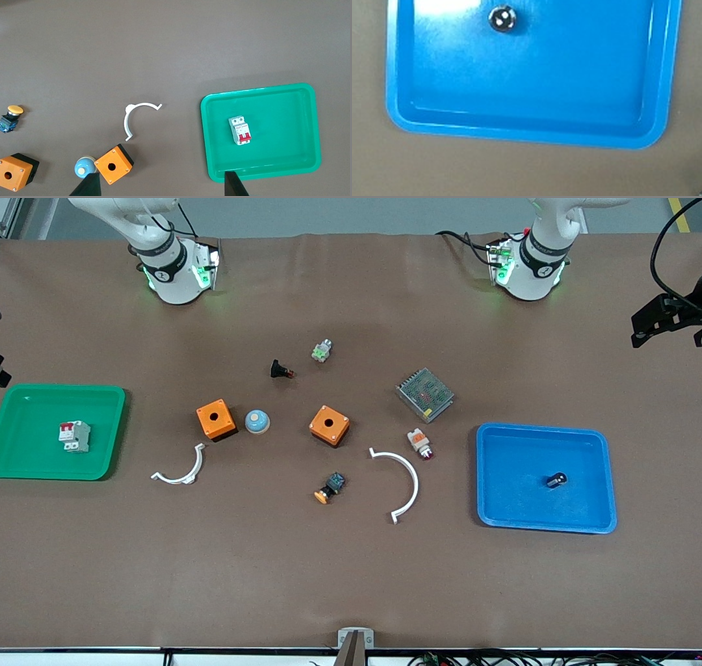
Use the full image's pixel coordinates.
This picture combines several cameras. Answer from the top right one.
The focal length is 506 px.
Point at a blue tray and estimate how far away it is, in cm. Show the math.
Position in the image: (533, 118)
Edge pixels: (388, 15), (678, 33)
Size in the image = √((678 - 388)² + (33 - 15)²) = 291 px
Actual size ≈ 33.3 cm
Depth = focal length × actual size / size in the image = 506 × 33.3 / 291 = 57.9 cm
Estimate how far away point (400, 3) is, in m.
0.589
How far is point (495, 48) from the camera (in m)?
0.614
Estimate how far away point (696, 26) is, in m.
0.598
